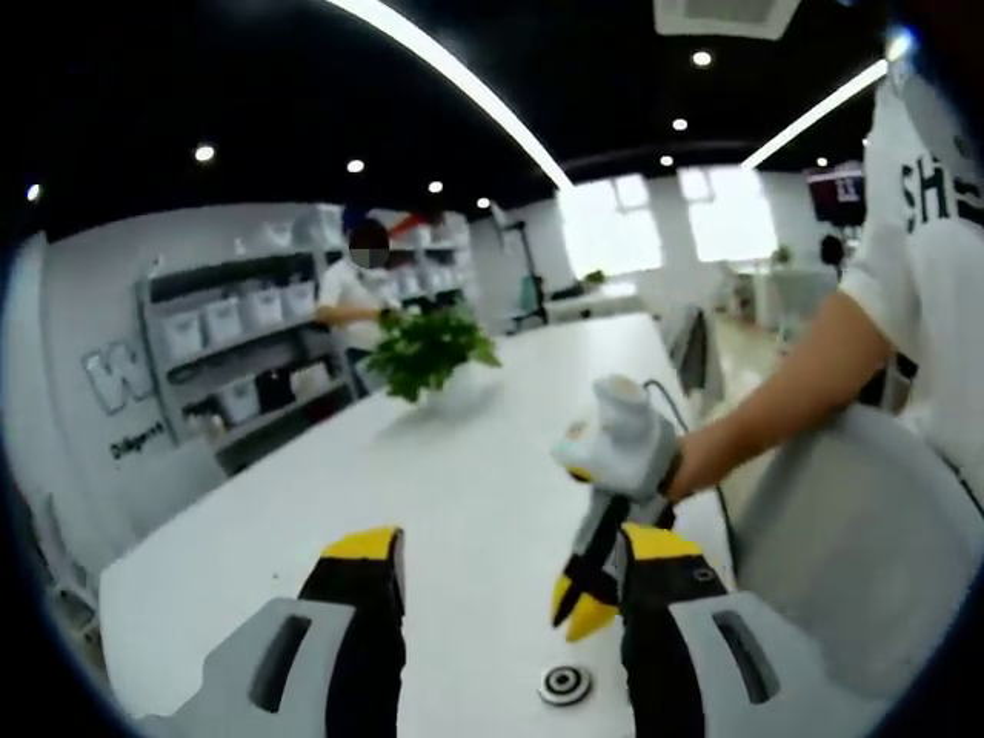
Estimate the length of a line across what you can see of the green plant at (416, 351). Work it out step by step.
True size ≈ 30.0 cm
Edges: (373, 371), (477, 325)
Size in pixels = √((477 − 373)² + (371 − 325)²) = 114 px
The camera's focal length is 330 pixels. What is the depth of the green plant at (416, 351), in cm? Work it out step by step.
Distance from the camera = focal length × true size / size in pixels = 330 × 30.0 / 114 = 86.8 cm
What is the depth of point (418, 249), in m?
3.373
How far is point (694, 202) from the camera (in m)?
3.867
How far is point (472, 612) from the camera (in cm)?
28.0
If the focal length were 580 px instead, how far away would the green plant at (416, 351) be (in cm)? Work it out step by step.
Distance from the camera = focal length × true size / size in pixels = 580 × 30.0 / 114 = 152.6 cm
